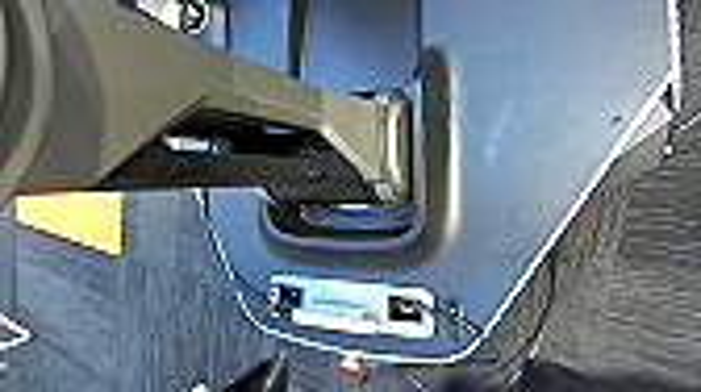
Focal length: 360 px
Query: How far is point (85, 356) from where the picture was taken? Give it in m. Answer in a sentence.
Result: The camera sees point (85, 356) at a depth of 1.370 metres.
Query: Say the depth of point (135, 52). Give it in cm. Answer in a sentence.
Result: Seen from the camera, point (135, 52) lies at a depth of 14.8 centimetres.
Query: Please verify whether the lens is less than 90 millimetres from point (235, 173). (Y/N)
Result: N
